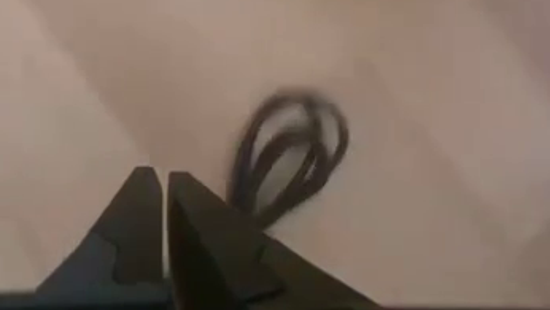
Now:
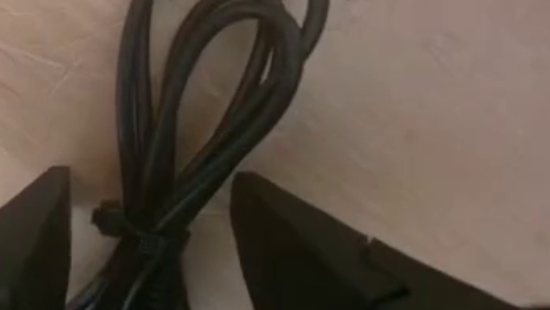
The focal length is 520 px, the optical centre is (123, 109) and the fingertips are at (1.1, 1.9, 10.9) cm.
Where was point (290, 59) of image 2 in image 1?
[323, 168]
